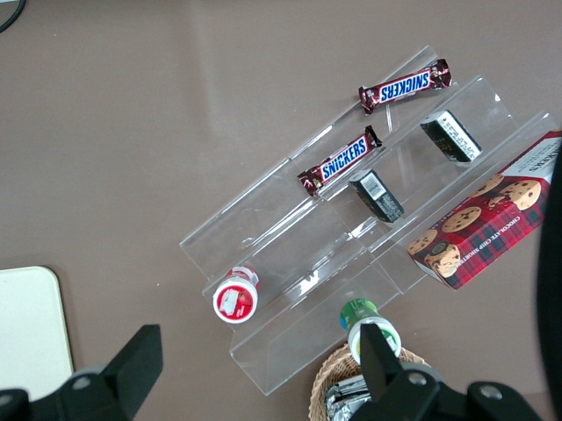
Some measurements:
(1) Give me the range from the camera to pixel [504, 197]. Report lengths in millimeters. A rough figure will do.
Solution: about 383 millimeters
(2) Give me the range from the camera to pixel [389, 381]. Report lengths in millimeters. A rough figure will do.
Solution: about 104 millimeters
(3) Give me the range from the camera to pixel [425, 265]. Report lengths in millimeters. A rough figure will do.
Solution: about 413 millimeters
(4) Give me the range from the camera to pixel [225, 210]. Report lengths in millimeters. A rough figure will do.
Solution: about 588 millimeters
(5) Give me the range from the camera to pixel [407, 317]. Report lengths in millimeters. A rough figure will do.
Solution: about 613 millimeters
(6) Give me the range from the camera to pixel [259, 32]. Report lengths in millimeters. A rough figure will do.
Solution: about 572 millimeters
